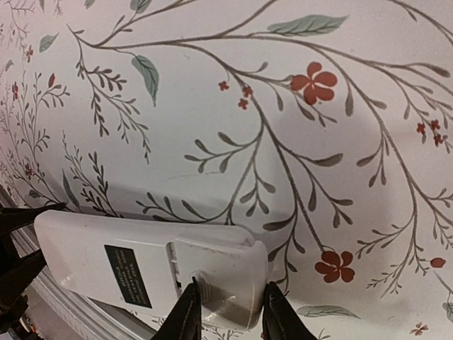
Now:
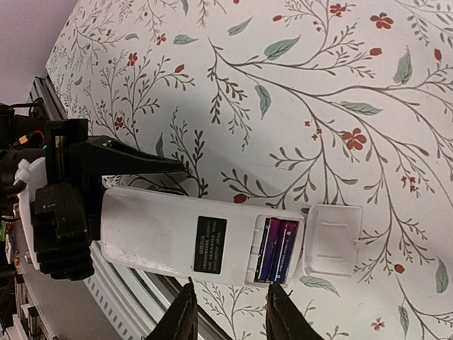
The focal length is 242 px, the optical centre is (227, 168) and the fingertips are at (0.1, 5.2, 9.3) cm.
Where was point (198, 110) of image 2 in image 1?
[82, 126]
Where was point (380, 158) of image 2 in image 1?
[371, 103]
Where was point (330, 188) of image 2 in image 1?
[299, 181]
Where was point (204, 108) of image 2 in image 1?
[87, 120]
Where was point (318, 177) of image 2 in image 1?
[272, 169]
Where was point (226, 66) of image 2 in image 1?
[93, 51]
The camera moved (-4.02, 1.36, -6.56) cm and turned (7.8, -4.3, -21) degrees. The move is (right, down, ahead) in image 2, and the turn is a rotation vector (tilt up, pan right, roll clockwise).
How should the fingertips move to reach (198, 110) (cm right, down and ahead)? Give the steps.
In image 1: (82, 126)
Lens distortion: too large to triangulate
Estimated depth ≈ 20.0 cm
Right of the camera = (x - centre x) · depth / focal length = (198 - 227) · 20.0 / 242 = -2.4 cm
Down from the camera = (y - centre y) · depth / focal length = (110 - 168) · 20.0 / 242 = -4.8 cm
Offset = (right, down, depth) - fingertips = (-2.4, -4.8, 20.0) - (0.1, 5.2, 9.3) = (-2.5, -10.0, 10.7) cm
Would the fingertips close on that exact spot? no
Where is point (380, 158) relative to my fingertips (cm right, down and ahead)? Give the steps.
In image 1: (371, 103)
Lens distortion: noticeable, but triangulation still works here
With the camera's turn undone = (371, 103) rotated by (-7.8, 4.3, 21) degrees = (403, 195)
Parallax in y = 195 - 158 = 37 px
Pixels from centre = 195 - 168 = 27 px
Depth = (focal length · move down - pixels from centre · move ahead) / parallax = (242 · 1.36 - 27 · (-6.56)) / 37 = (329.12 - (-177.12)) / 37 = 506.24 / 37 = 13.7 cm
Right of the camera ≈ 10.0 cm
Down from the camera ≈ -0.7 cm
Offset = (right, down, depth) - fingertips = (10.0, -0.7, 13.7) - (0.1, 5.2, 9.3) = (9.9, -5.9, 4.4) cm
Would the fingertips close on that exact spot? no
